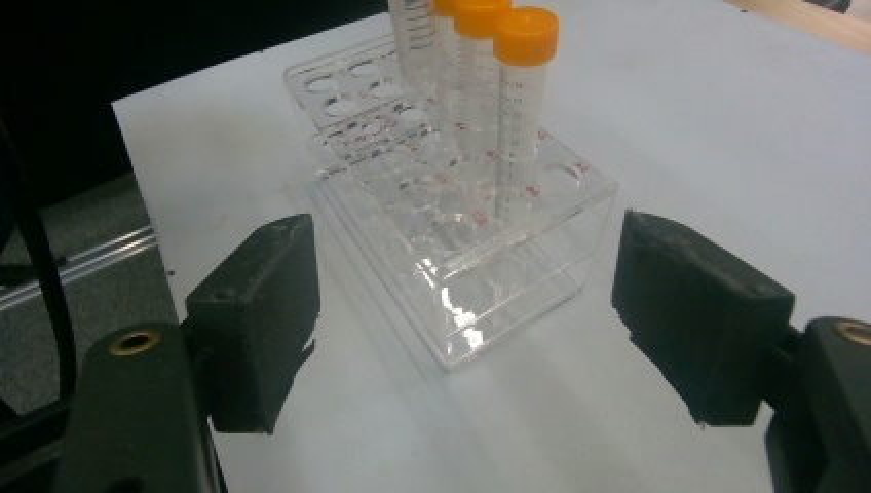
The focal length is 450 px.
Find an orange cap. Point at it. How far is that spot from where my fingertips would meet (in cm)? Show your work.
Where the fingertips would meet: at (470, 272), depth: about 11.2 cm
Orange cap: at (526, 25), depth: about 14.1 cm
Ahead = object depth - fingertip depth = 14.1 - 11.2 = 2.9 cm
Right of the fingertips: about 2.0 cm
Down from the fingertips: about -7.7 cm
Straight-line distance = sqrt(ahead^2 + right^2 + down^2) = sqrt(2.9^2 + 2.0^2 + (-7.7)^2) = 8.5 cm
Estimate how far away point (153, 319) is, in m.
1.03
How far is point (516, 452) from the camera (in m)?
0.18
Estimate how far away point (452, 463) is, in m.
0.17
